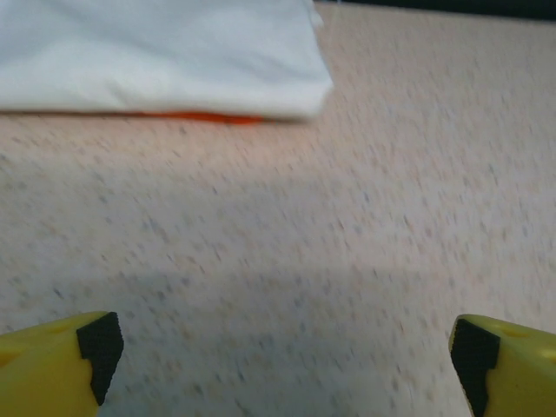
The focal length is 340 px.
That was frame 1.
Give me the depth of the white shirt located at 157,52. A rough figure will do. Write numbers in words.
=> Twenty centimetres
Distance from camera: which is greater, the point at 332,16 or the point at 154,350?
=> The point at 332,16
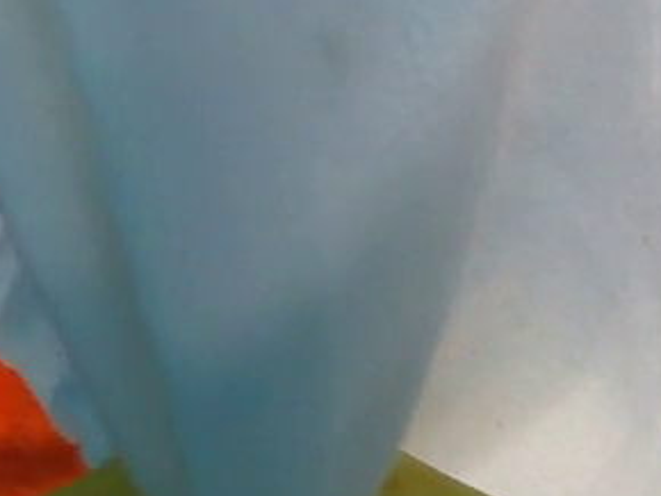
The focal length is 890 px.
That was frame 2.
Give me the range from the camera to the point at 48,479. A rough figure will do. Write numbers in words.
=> Thirty centimetres
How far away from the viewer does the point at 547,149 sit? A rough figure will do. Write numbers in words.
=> Seventeen centimetres
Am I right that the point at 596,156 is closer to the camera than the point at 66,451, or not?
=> Yes
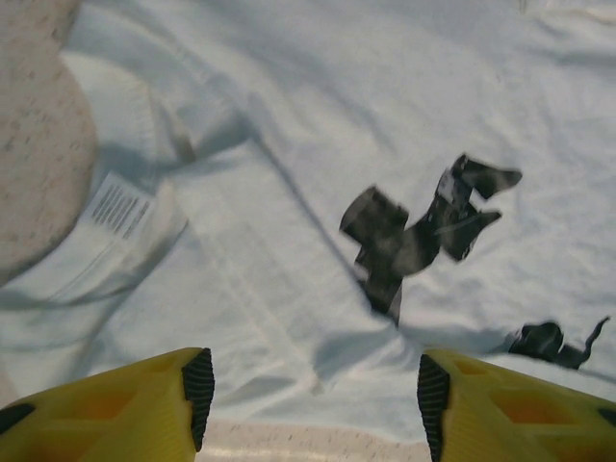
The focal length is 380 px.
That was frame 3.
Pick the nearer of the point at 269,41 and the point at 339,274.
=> The point at 269,41
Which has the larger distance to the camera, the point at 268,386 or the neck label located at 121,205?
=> The point at 268,386
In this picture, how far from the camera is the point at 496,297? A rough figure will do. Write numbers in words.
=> Thirty centimetres
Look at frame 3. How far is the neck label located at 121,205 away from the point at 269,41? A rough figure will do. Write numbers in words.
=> Twelve centimetres
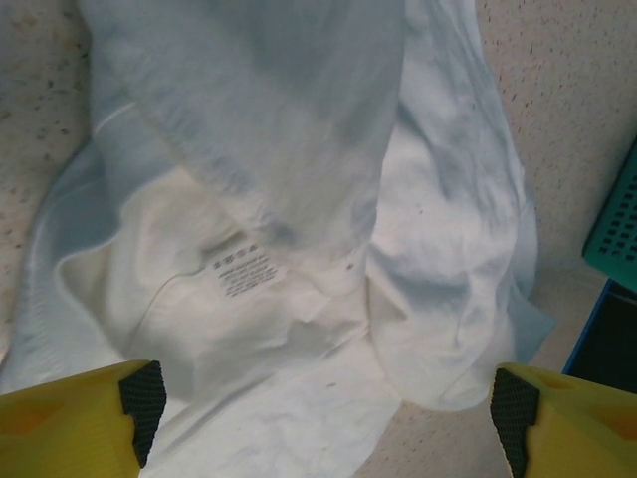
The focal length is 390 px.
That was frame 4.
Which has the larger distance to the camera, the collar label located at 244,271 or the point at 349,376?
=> The point at 349,376
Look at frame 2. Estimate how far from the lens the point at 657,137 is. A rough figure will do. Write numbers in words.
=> Nineteen centimetres
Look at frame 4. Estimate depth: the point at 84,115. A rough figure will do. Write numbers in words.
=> Thirteen centimetres
